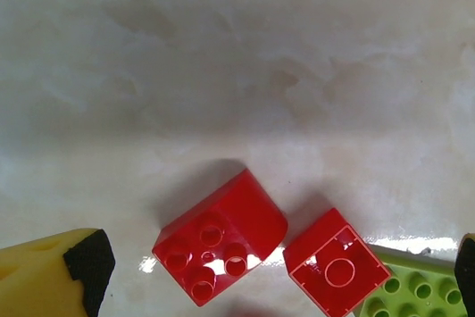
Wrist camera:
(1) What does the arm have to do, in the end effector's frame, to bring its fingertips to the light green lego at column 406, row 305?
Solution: 5.8 cm right, then 7.8 cm down, then 4.0 cm forward
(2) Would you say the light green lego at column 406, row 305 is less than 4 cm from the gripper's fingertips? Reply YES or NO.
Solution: NO
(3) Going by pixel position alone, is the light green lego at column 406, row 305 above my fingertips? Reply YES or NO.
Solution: NO
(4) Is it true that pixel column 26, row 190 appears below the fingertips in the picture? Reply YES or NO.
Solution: NO
